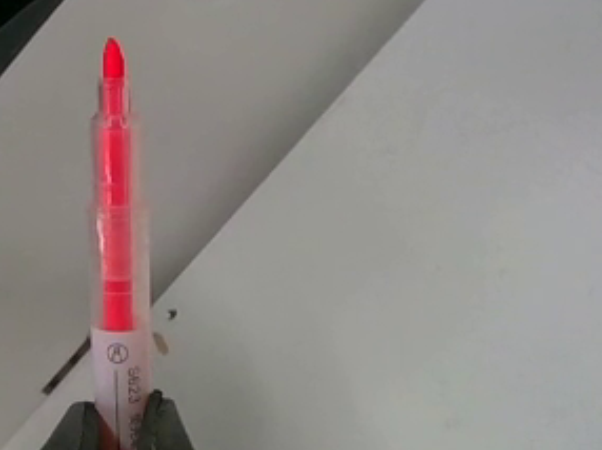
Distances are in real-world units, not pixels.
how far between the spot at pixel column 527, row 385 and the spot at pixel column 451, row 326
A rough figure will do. 2 inches
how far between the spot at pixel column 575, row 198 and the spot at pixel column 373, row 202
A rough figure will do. 5 inches
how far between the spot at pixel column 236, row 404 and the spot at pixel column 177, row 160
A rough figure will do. 8 inches
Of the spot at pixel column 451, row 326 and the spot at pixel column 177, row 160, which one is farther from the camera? the spot at pixel column 177, row 160
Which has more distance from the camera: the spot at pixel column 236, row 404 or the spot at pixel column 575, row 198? the spot at pixel column 236, row 404
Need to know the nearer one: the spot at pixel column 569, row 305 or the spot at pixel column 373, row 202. the spot at pixel column 569, row 305
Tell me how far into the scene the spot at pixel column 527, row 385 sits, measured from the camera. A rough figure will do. 16 inches
